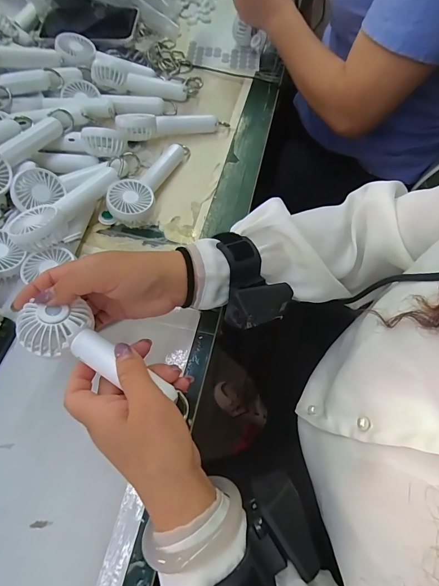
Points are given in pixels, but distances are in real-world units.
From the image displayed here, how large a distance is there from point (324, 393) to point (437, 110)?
0.49 meters

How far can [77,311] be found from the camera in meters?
0.28

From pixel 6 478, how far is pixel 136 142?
0.43m

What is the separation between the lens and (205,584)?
0.20 meters

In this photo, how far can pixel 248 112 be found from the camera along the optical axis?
0.52 meters

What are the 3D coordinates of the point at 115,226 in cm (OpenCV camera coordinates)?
(-13.5, -8.7, 42.0)

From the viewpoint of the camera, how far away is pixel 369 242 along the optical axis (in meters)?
0.31

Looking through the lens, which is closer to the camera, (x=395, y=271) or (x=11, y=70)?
(x=395, y=271)

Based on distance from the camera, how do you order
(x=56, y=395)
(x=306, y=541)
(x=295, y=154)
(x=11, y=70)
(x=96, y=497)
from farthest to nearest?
(x=295, y=154) → (x=11, y=70) → (x=56, y=395) → (x=96, y=497) → (x=306, y=541)

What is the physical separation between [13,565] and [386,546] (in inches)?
11.33

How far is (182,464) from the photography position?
8.44 inches

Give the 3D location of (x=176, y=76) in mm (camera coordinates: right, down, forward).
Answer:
(-75, -380, 562)

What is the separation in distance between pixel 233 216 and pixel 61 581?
0.40 m

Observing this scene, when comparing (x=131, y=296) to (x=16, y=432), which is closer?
(x=131, y=296)

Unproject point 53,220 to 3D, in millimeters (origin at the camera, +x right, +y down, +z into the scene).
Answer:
(-178, -78, 349)

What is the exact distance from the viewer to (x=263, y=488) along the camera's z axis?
0.785 feet

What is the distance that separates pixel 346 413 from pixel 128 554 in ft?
0.71

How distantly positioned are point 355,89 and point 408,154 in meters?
0.20

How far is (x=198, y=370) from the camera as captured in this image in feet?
1.14

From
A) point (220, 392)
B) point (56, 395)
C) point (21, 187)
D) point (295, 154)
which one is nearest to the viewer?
point (56, 395)

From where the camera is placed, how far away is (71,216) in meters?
0.38

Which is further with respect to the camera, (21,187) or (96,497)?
(21,187)

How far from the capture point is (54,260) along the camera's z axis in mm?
362
